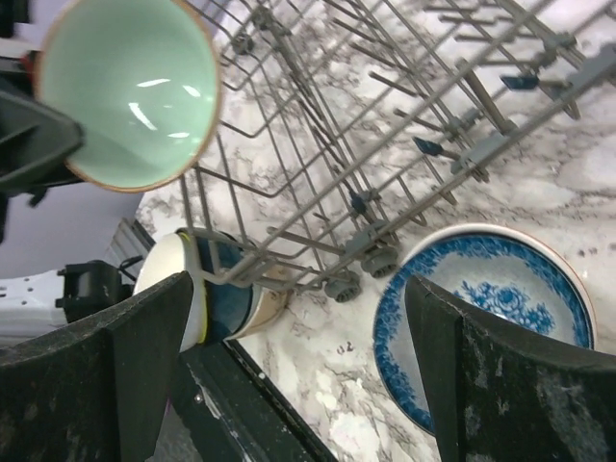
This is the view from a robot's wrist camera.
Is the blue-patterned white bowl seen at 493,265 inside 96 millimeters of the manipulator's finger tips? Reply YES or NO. NO
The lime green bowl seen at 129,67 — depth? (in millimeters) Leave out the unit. 234
